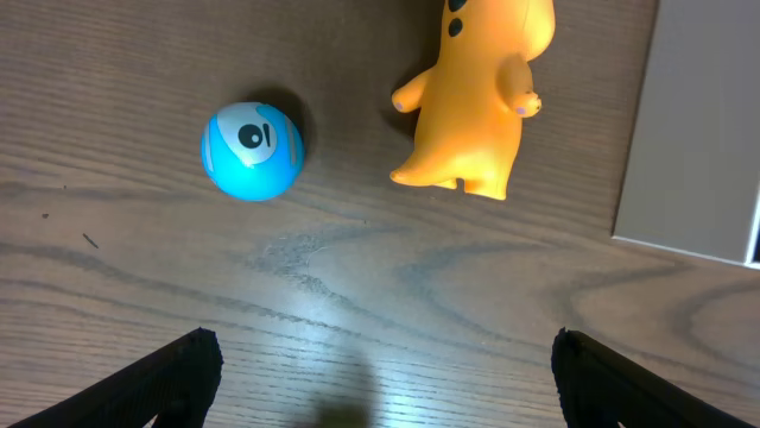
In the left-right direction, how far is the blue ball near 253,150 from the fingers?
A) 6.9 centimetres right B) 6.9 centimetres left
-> B)
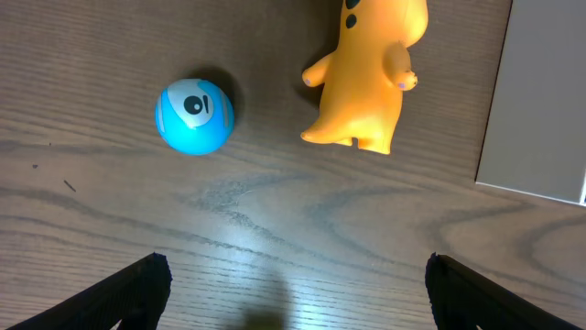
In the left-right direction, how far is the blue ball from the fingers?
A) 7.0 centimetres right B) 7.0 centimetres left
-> B)
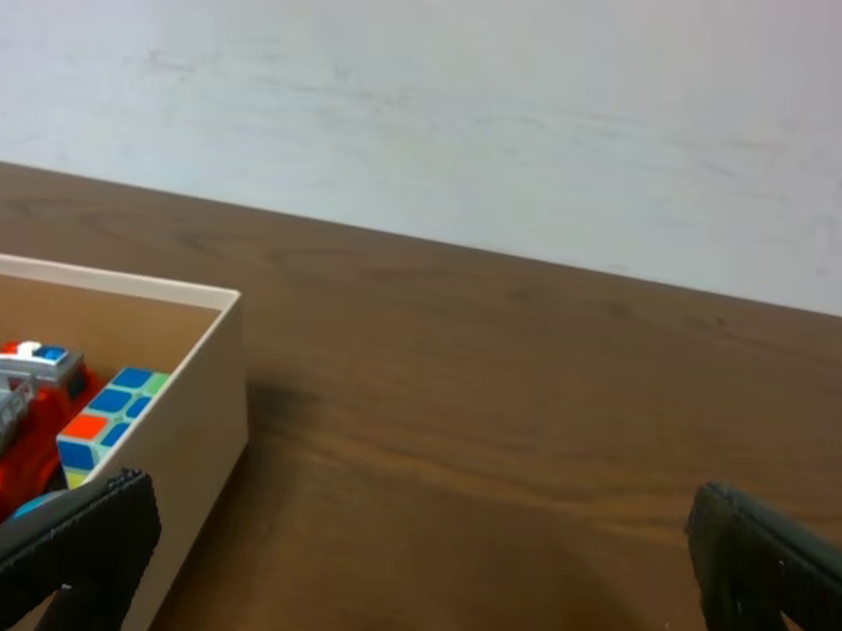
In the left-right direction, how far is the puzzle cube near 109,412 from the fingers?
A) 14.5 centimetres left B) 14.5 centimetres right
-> A)
